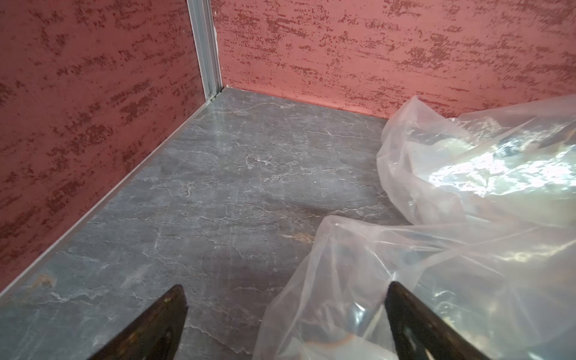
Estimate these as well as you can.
[request] How far ahead of your fingertips is the bag @ 487,164, counting only the way the gripper faces? (in millimetres)
[reply] 169
[request] For alignment with the bag @ 487,164, is a left correction of the hand required? Answer yes or no.
[reply] no
